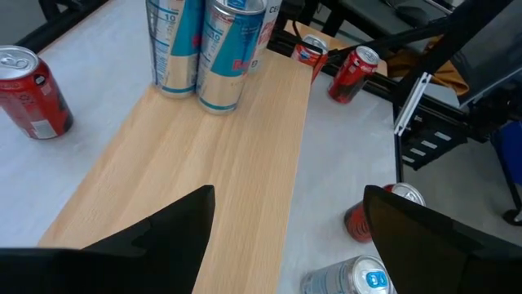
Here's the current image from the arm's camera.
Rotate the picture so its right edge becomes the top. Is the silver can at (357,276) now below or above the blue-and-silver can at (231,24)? above
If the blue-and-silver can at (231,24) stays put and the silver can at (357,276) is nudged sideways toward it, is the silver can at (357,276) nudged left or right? left
